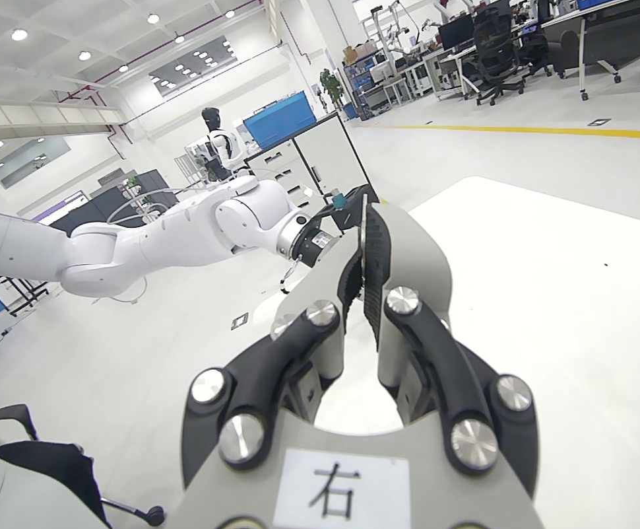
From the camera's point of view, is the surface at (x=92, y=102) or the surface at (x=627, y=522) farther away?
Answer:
the surface at (x=92, y=102)
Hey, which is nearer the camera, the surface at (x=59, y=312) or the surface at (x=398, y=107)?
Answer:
the surface at (x=59, y=312)
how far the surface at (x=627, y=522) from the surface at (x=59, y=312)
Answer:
approximately 5.90 metres
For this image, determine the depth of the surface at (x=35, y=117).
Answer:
approximately 4.96 metres
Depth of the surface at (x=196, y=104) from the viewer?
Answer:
approximately 6.01 metres
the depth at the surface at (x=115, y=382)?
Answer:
approximately 2.65 metres
